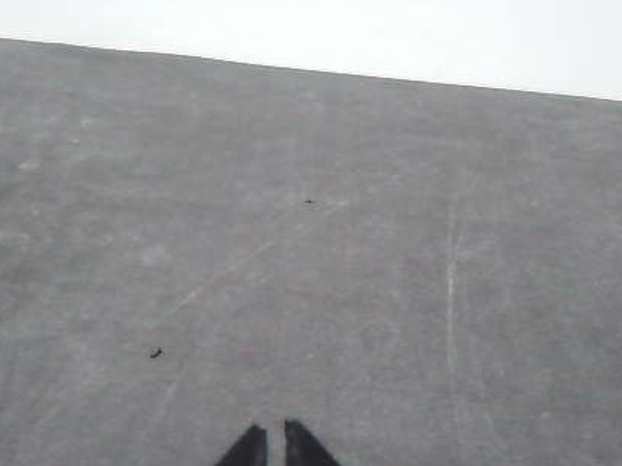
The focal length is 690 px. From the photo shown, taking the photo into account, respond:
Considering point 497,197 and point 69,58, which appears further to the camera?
point 69,58

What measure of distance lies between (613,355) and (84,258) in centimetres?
27.6

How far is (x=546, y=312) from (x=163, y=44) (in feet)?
1.59

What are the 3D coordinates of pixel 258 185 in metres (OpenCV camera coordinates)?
(-0.036, -0.033, 0.470)

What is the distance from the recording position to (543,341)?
0.35 metres

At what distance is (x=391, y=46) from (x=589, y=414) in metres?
0.48

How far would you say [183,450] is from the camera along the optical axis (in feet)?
0.85

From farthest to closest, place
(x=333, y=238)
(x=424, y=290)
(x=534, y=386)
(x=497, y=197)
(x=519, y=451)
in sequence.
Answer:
(x=497, y=197) → (x=333, y=238) → (x=424, y=290) → (x=534, y=386) → (x=519, y=451)

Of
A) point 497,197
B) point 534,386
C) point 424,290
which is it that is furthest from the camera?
point 497,197

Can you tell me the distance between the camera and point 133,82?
24.34 inches

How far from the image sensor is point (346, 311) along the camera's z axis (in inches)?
13.89

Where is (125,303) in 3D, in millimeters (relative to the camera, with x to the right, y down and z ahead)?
(-92, 35, 336)

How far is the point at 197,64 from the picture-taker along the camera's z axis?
2.248ft

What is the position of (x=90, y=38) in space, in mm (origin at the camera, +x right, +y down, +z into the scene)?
(-220, -194, 697)

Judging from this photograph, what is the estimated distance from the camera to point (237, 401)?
0.29m

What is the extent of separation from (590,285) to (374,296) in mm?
131

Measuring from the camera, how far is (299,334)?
1.087 ft

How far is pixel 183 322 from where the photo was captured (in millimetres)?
328

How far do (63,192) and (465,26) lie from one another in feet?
1.46

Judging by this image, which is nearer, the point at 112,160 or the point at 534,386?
the point at 534,386

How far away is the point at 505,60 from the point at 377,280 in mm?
416

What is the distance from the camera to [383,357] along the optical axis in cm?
32.5
